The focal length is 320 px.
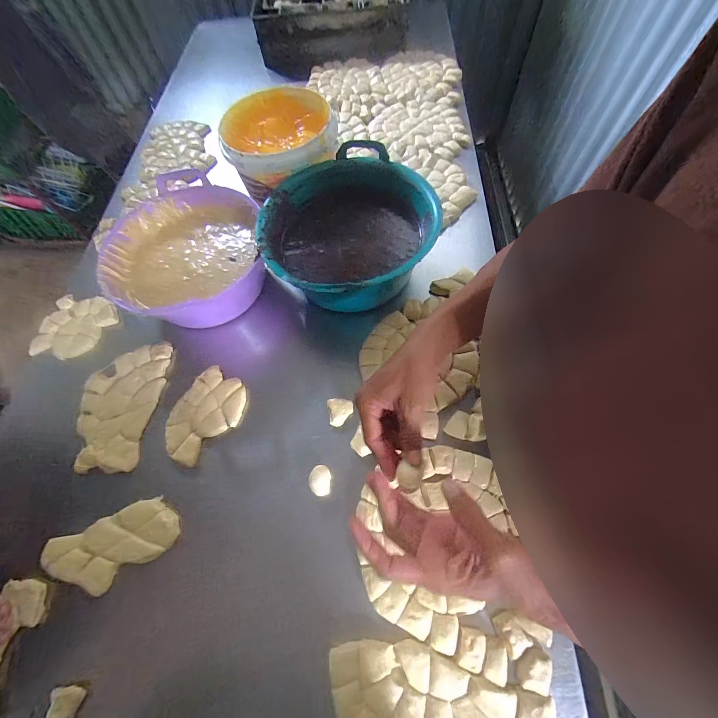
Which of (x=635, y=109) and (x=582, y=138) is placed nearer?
(x=635, y=109)

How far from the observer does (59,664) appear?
17.82 inches

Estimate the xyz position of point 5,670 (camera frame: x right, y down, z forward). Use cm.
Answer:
(-46.5, 41.0, 42.7)

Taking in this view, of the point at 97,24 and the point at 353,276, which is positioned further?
the point at 97,24

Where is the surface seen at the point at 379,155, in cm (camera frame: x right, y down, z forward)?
(3.7, -37.6, 59.8)

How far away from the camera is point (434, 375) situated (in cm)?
33.9

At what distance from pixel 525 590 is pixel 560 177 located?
1549mm

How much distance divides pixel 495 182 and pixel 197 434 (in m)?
2.01

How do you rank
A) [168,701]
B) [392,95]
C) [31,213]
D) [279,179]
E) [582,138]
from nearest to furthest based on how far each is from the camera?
[168,701]
[279,179]
[392,95]
[582,138]
[31,213]

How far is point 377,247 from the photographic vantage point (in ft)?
1.94

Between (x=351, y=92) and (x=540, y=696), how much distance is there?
127.8 cm

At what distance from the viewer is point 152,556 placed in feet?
1.50

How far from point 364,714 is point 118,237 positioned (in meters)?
0.79

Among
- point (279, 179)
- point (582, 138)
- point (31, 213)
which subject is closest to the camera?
point (279, 179)

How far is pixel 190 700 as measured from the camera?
1.475ft

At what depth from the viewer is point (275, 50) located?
3.215 feet

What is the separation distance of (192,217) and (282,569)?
0.65m

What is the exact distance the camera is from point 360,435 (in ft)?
1.62

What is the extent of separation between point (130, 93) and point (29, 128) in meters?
0.51

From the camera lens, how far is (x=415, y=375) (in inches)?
13.09

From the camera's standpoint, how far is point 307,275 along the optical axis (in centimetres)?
54.1

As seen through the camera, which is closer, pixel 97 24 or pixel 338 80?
pixel 338 80

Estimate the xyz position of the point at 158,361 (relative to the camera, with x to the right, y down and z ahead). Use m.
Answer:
(-0.361, 0.004, 0.582)
